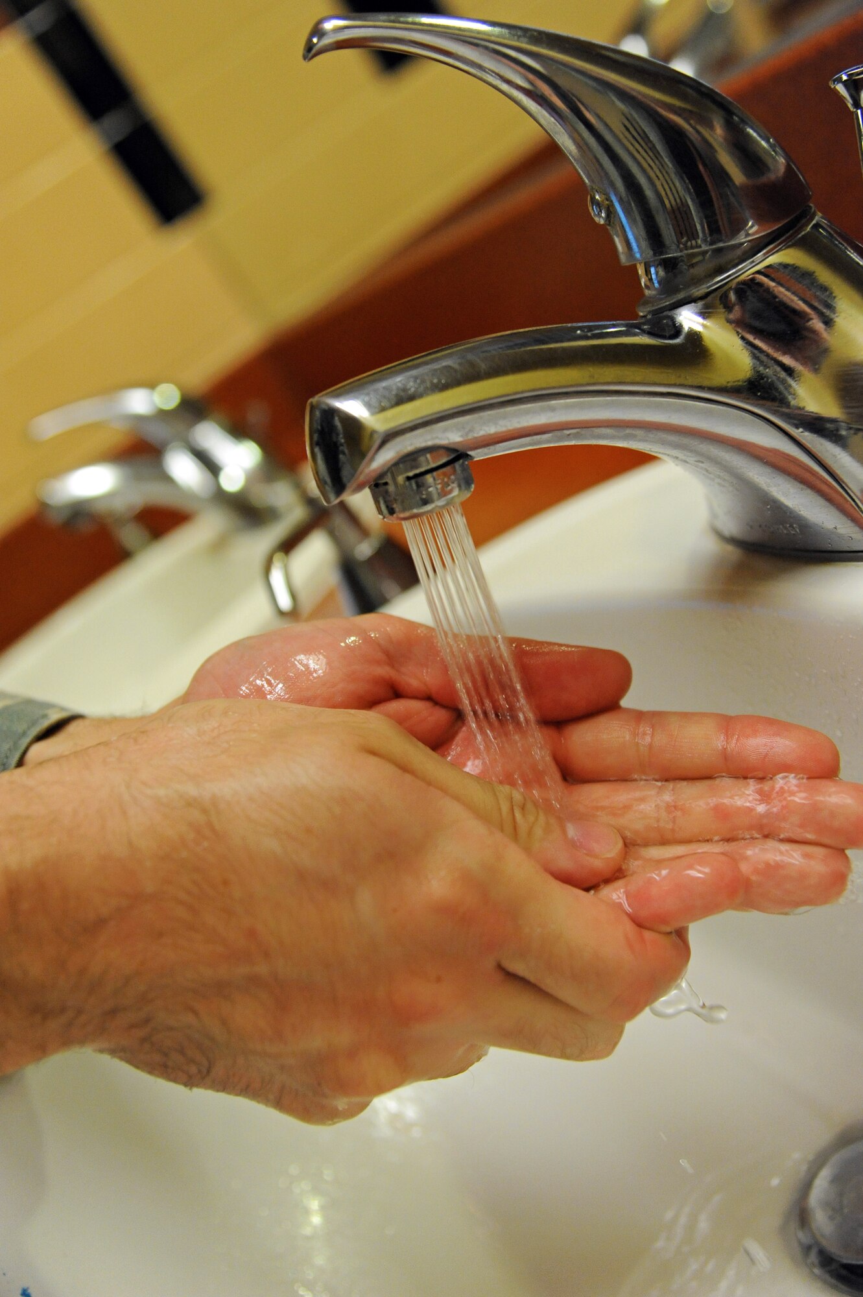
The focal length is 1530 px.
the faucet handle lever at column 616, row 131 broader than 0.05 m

no

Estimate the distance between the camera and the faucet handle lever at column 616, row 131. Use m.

roughly 0.347 m

